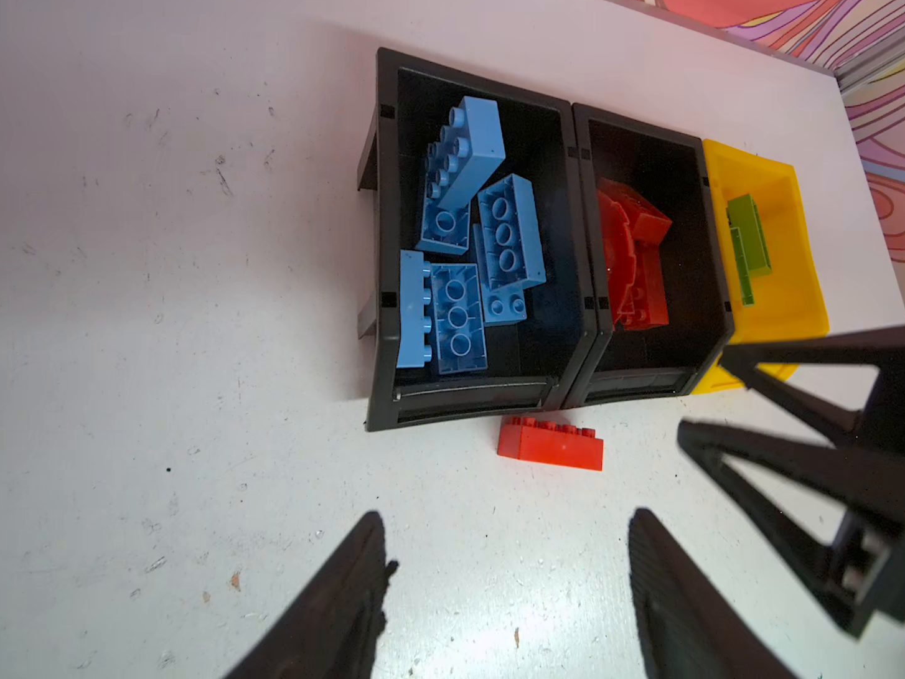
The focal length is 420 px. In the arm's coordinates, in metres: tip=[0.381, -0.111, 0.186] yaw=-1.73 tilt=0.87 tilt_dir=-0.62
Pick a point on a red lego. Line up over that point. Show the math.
Red lego: at (556, 444)
Spot straight below the gripper: (370, 473)
Offset right in the image ≈ 0.112 m
Offset up in the image ≈ 0.013 m
Image right, in the arm's axes = (cos(yaw), sin(yaw)) = (cos(-1.73), sin(-1.73)) = (-0.159, -0.987)
Image up, in the arm's axes = (-sin(yaw), cos(yaw)) = (0.987, -0.159)
Move = offset right × image right + offset up × image up = 0.112 × (-0.159, -0.987) + 0.013 × (0.987, -0.159) = (-0.005, -0.113) m
New position = tip + move = (0.381, -0.111) + (-0.005, -0.113) = (0.376, -0.224) m
Length of the move = √((-0.005)² + (-0.113)²) = 0.113 m
Lined up before the move (within 0.02 m)? 0.113 ≥ 0.02, so no
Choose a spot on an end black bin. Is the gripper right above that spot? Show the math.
End black bin: at (539, 348)
Spot straight below the gripper: (370, 473)
Offset right in the image ≈ 0.094 m
Offset up in the image ≈ 0.069 m
Image right, in the arm's axes = (cos(yaw), sin(yaw)) = (cos(-1.73), sin(-1.73)) = (-0.159, -0.987)
Image up, in the arm's axes = (-sin(yaw), cos(yaw)) = (0.987, -0.159)
Move = offset right × image right + offset up × image up = 0.094 × (-0.159, -0.987) + 0.069 × (0.987, -0.159) = (0.053, -0.104) m
New position = tip + move = (0.381, -0.111) + (0.053, -0.104) = (0.434, -0.215) m
Length of the move = √(0.053² + (-0.104)²) = 0.117 m
Lined up (within 0.02 m)? 0.117 ≥ 0.02, so no
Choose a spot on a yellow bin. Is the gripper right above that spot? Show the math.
Yellow bin: at (788, 314)
Spot straight below the gripper: (370, 473)
Offset right in the image ≈ 0.346 m
Offset up in the image ≈ 0.113 m
Image right, in the arm's axes = (cos(yaw), sin(yaw)) = (cos(-1.73), sin(-1.73)) = (-0.159, -0.987)
Image up, in the arm's axes = (-sin(yaw), cos(yaw)) = (0.987, -0.159)
Move = offset right × image right + offset up × image up = 0.346 × (-0.159, -0.987) + 0.113 × (0.987, -0.159) = (0.057, -0.359) m
New position = tip + move = (0.381, -0.111) + (0.057, -0.359) = (0.438, -0.470) m
Length of the move = √(0.057² + (-0.359)²) = 0.363 m
Lined up (within 0.02 m)? 0.363 ≥ 0.02, so no
